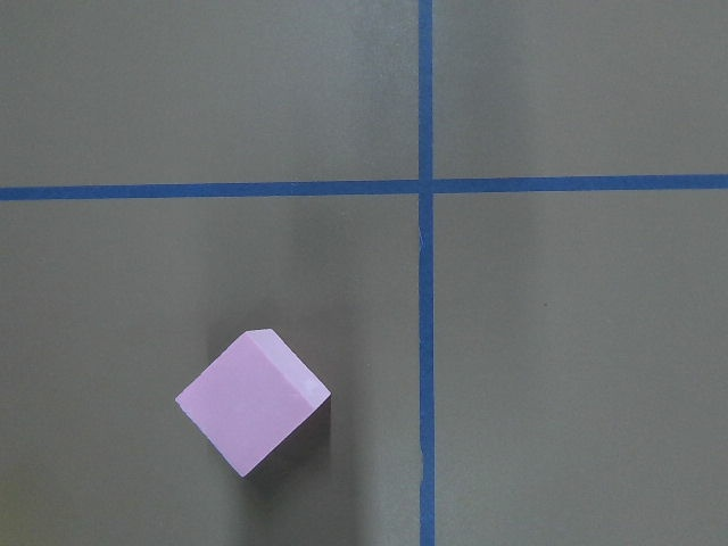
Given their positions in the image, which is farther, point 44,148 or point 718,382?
point 44,148

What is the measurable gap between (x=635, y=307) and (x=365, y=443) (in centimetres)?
21.0

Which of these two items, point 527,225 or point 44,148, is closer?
point 527,225

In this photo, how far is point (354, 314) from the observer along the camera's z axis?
0.376 m

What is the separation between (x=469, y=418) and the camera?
366mm

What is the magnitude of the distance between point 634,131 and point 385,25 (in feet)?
0.639

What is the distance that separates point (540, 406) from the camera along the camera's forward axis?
0.363 m

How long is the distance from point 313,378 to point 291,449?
0.063 meters

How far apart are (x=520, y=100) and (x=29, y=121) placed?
0.371m

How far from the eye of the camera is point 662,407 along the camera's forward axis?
35.7cm

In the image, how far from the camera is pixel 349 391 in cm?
37.3

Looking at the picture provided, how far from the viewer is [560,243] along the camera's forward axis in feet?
1.210

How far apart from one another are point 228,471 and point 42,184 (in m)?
0.257

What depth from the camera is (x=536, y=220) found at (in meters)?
0.371

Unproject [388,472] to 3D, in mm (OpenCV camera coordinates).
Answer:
(17, 141, 367)

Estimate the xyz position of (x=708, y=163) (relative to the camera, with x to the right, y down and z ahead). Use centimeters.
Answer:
(24.0, -7.5, 36.5)

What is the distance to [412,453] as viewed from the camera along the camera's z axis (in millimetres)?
367

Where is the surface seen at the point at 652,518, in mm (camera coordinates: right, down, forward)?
(194, 167, 353)

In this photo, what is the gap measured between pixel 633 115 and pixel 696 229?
91 mm

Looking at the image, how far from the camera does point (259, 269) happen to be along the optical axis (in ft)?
1.255

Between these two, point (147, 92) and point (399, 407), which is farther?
point (147, 92)
